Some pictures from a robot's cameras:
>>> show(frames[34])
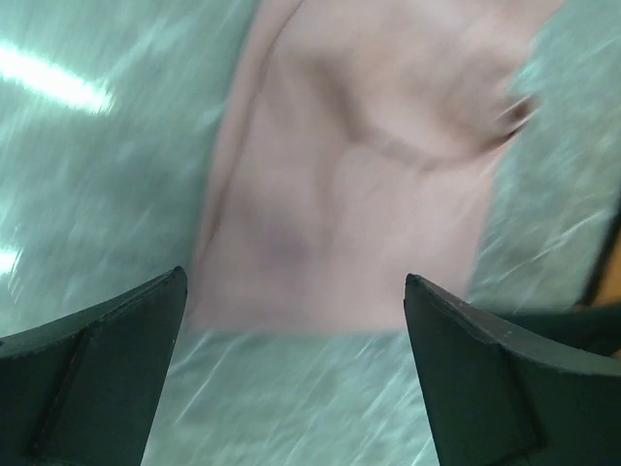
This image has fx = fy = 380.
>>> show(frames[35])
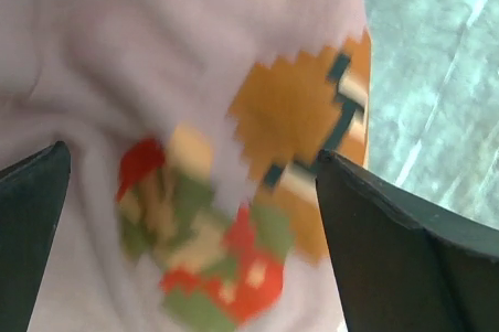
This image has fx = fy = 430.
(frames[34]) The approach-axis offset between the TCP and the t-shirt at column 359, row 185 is 12 cm.
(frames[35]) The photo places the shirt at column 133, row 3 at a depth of 17 cm.
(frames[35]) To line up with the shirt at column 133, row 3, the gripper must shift left.
